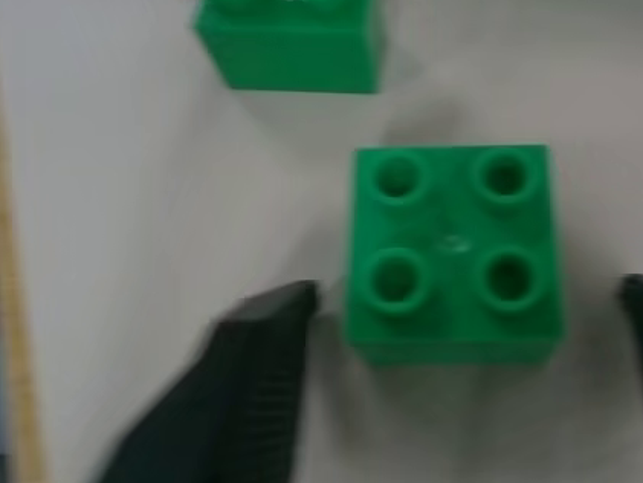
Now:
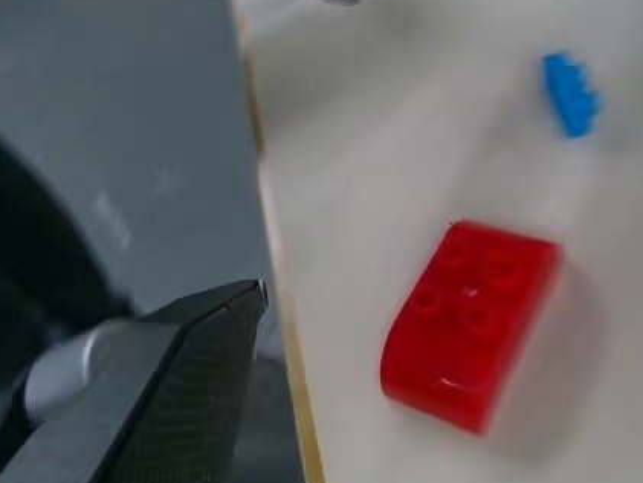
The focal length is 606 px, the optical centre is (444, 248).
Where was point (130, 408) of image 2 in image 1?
on the gripper
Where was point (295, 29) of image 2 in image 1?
out of view
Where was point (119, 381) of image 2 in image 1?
on the gripper
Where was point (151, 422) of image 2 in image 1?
on the gripper
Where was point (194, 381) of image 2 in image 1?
on the gripper
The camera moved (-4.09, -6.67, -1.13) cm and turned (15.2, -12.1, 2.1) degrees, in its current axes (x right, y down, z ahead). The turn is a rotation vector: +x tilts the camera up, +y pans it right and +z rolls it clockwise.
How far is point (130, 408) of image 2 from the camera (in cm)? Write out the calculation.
In image 1: it moves with the camera, so can't triangulate
Depth by eye ≈ 6.2 cm
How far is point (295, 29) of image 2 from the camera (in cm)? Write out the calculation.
In image 1: out of view, so can't triangulate
Depth by eye ≈ 31.2 cm
